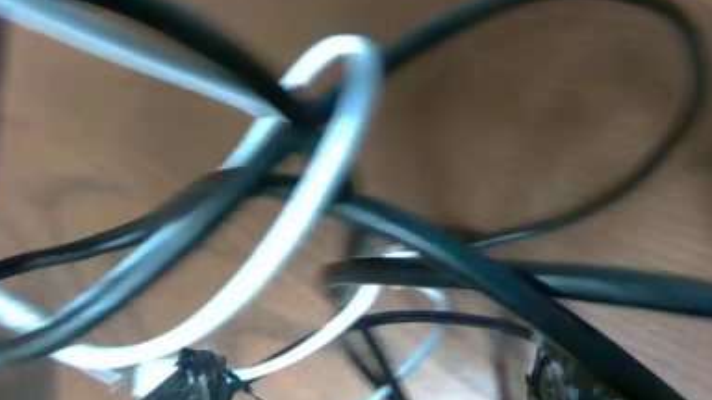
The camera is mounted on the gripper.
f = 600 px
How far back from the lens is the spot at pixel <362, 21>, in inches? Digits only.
12.4

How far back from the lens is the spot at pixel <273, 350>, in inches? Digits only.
11.6

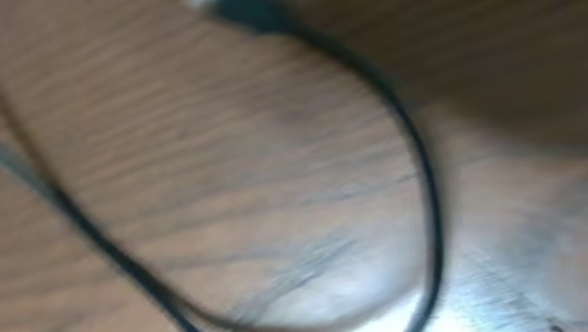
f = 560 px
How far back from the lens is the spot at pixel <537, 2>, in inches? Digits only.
6.1

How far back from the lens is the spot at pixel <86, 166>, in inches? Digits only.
7.8

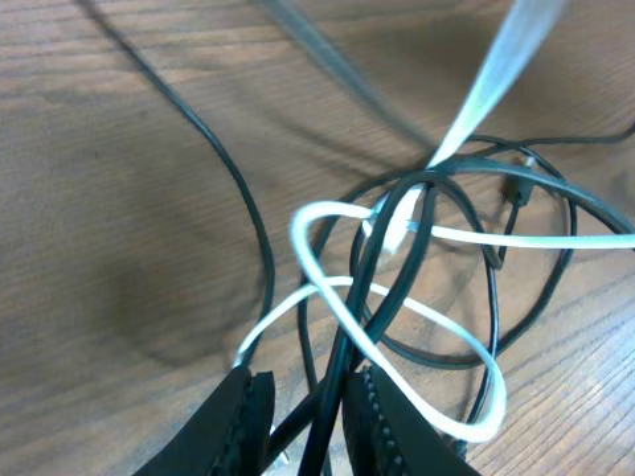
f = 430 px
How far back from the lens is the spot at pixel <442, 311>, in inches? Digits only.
10.8

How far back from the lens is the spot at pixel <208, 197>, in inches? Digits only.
10.1

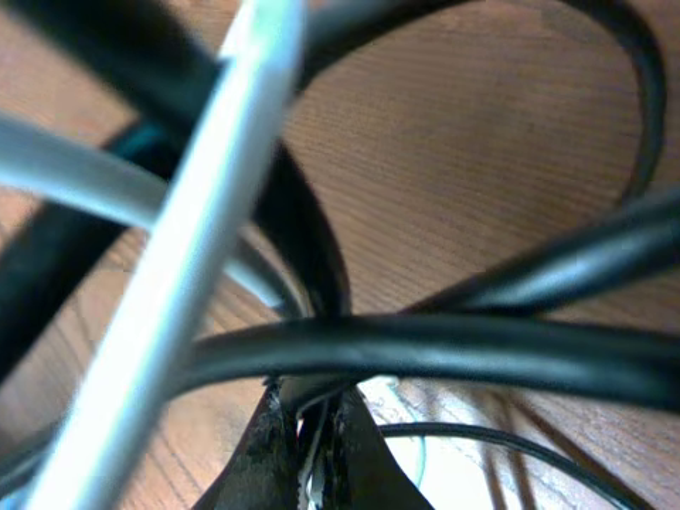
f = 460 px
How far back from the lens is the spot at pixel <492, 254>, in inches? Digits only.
7.2

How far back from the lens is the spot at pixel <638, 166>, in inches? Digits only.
6.4

